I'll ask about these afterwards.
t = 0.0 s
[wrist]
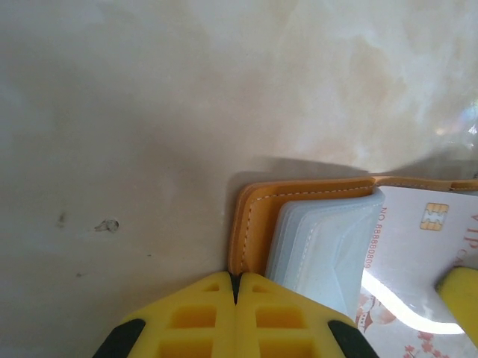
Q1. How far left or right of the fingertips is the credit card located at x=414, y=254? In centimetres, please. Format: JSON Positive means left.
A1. {"left_cm": -7.2}

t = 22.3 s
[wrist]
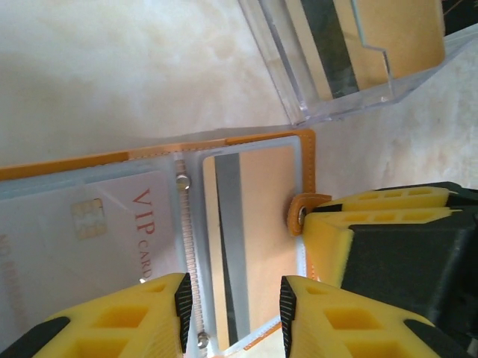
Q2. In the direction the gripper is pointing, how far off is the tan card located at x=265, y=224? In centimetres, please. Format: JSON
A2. {"value_cm": 4.7}

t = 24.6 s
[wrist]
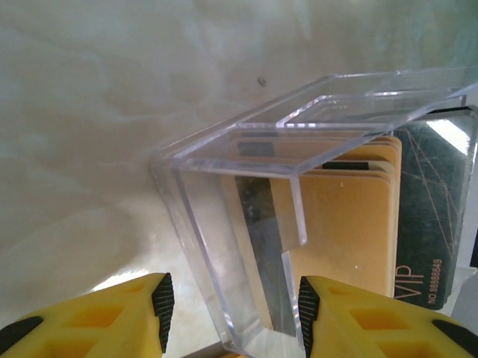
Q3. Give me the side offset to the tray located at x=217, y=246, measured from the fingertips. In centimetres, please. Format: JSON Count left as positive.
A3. {"left_cm": 0.8}

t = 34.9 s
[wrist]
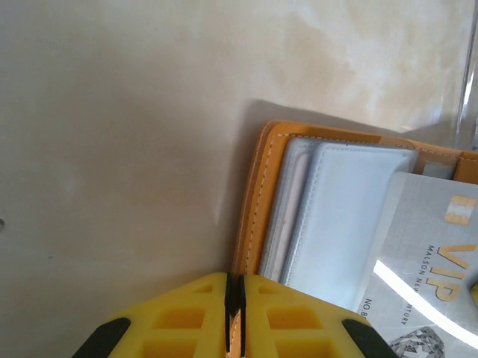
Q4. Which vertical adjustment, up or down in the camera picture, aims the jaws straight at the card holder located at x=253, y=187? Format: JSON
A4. {"value": "up"}

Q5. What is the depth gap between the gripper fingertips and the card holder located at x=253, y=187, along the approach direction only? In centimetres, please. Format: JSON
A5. {"value_cm": 0.7}

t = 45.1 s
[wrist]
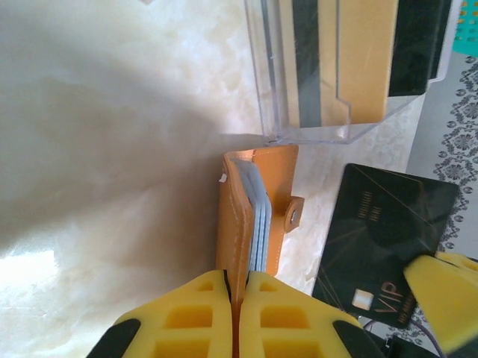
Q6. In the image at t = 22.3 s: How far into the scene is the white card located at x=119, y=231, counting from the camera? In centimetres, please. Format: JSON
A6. {"value_cm": 10.8}

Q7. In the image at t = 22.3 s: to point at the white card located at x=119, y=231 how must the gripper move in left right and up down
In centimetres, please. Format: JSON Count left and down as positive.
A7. {"left_cm": 4.3, "down_cm": -0.8}

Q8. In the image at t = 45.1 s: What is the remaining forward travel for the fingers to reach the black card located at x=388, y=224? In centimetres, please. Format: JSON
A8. {"value_cm": 5.9}

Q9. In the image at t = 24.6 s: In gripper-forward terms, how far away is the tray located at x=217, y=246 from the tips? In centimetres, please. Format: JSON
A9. {"value_cm": 2.8}

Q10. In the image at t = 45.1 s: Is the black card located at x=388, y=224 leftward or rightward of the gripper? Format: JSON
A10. {"value": "right"}

